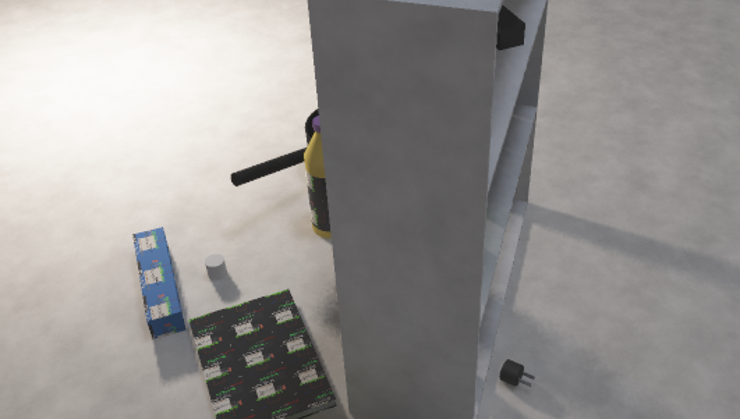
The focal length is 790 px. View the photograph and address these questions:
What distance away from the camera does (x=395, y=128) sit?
71.7 centimetres

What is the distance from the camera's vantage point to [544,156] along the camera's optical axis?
1430mm

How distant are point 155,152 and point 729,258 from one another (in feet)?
3.358

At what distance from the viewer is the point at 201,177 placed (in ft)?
4.683

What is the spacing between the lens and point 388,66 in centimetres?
67.7

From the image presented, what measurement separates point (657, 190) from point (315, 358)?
67.3 cm

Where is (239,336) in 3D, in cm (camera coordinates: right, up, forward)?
(-18.1, -17.6, 111.7)

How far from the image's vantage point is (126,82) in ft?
5.560

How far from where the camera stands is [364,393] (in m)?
0.991

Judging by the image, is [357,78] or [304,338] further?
[304,338]

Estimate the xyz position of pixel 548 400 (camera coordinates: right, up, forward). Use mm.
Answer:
(233, -249, 1023)

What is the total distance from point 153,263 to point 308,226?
0.251m

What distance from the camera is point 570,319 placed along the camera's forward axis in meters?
1.126

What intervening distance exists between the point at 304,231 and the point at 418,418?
0.419 metres

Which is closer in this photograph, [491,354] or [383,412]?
[383,412]

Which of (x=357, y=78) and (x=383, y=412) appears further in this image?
(x=383, y=412)

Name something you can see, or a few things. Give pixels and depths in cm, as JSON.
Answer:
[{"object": "plug", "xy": [514, 373], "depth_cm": 102.8}, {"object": "book", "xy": [259, 366], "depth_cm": 107.4}]

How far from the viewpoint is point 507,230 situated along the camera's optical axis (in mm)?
1270
